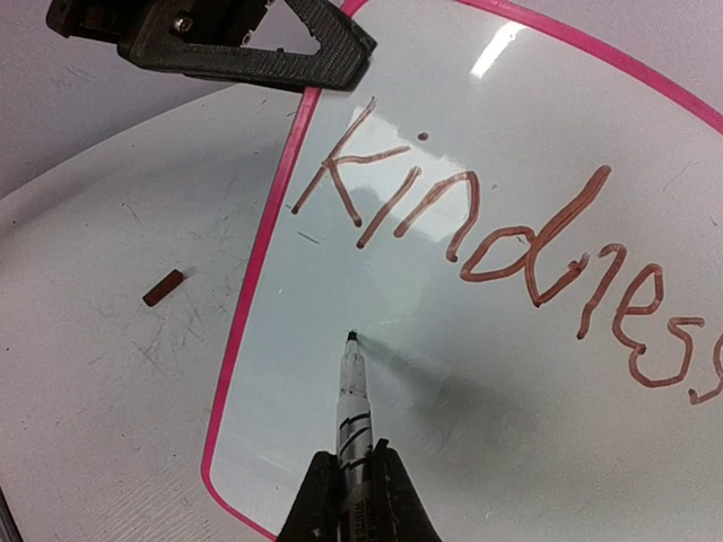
- How far away does point <343, 358> sit from the point where this was shot (mm)? No need to be exact. Leave out the unit.
= 133
- What depth would a depth sensor at the camera report for point <506, 492> (mm)? No need to be exact. Leave out the unit.
= 133
- What's the depth to point <626, 364> (mm)? No need to be exact. Leave out the unit.
= 108
